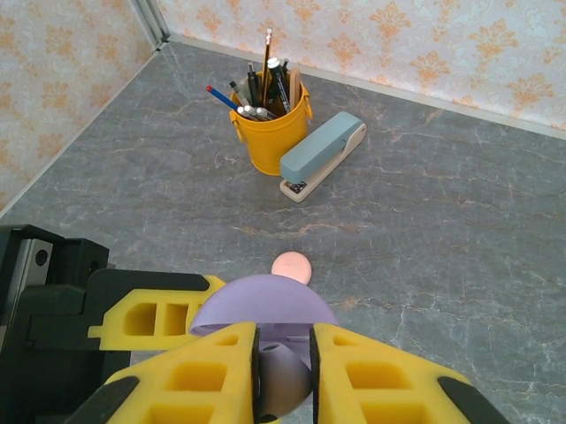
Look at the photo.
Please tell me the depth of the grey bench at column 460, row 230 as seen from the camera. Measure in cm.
About 43.8 cm from the camera.
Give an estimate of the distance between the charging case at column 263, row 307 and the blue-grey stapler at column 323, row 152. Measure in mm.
Roughly 373 mm.
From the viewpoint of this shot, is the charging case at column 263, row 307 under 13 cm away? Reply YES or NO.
YES.
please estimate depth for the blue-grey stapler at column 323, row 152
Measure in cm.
It's about 45.7 cm away.
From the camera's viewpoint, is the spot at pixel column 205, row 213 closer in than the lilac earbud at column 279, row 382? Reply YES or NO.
NO.
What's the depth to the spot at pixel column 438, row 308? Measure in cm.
I'd estimate 39.5 cm.
